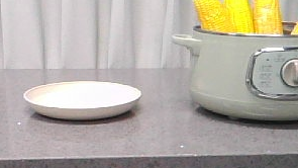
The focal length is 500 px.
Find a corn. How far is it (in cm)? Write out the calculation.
Pixel: (264, 4)
Edge pixels: (251, 6), (278, 4)
Size in pixels = √((278 − 251)² + (6 − 4)²) = 27 px
Real size ≈ 4.5 cm
Distance = focal length × real size ÷ size in pixels = 500 × 4.5 ÷ 27 = 83.3 cm
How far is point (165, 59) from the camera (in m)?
1.229
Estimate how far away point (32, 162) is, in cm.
61.5
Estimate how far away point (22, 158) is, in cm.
61.5
